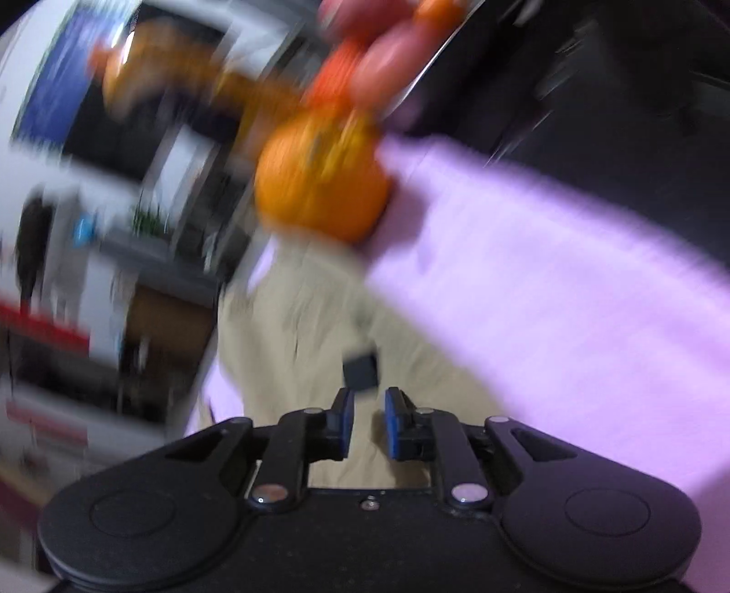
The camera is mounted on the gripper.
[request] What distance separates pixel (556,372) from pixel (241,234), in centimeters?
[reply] 215.7 centimeters
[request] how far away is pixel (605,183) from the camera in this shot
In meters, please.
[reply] 0.119 meters
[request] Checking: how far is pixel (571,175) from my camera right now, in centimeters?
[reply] 13.6 centimeters
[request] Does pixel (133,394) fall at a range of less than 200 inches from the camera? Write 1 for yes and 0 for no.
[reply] 1
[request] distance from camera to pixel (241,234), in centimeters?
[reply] 204.6 centimeters
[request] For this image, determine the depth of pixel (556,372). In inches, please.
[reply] 4.6 inches
